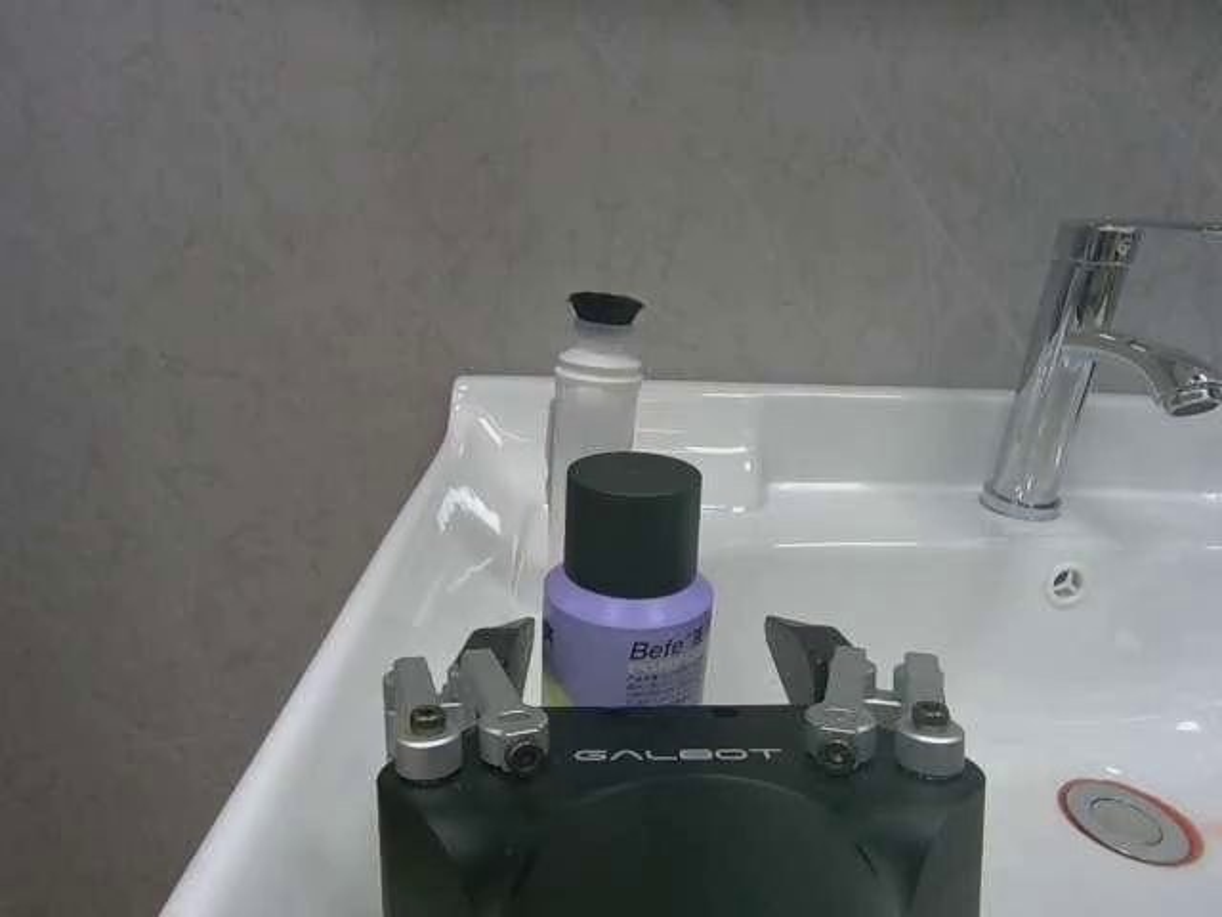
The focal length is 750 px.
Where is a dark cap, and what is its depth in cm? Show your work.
Location: (608, 308)
Opposite edges: (573, 307), (635, 311)
Size in the image = sqrt((635 - 573)**2 + (311 - 307)**2) = 62 px
Physical size ~ 2.7 cm
Depth = focal length * physical size / size in the image = 750 * 2.7 / 62 = 32.7 cm
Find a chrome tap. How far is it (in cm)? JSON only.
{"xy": [1081, 363], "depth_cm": 45.3}
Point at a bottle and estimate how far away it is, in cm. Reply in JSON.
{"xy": [631, 591], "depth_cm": 17.7}
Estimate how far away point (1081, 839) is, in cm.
39.6
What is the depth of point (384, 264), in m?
0.500
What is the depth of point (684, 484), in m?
0.178
